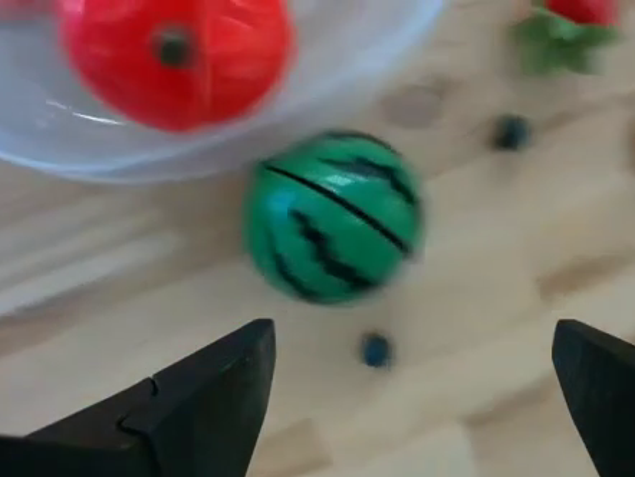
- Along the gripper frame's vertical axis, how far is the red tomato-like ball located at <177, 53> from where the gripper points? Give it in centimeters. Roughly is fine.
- 7 cm up
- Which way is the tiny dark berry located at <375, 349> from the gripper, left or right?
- Left
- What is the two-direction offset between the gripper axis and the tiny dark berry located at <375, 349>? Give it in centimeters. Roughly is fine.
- 1 cm left, then 6 cm down
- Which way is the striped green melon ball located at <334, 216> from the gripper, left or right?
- Left
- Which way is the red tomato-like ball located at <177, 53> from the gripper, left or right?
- Left
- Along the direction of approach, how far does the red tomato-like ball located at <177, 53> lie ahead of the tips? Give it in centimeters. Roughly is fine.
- 4 cm
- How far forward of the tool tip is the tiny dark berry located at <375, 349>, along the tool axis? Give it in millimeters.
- 94 mm
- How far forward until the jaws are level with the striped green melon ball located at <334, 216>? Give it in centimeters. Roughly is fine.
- 6 cm
